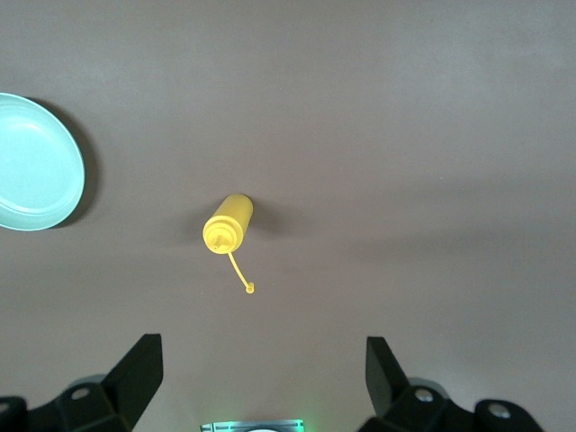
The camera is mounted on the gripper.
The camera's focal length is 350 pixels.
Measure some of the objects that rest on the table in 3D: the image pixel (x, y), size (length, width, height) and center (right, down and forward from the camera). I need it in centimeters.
- yellow squeeze bottle: [224, 232], [9.2, 4.8, 14.9], [-7.0, 2.3, 47.8] cm

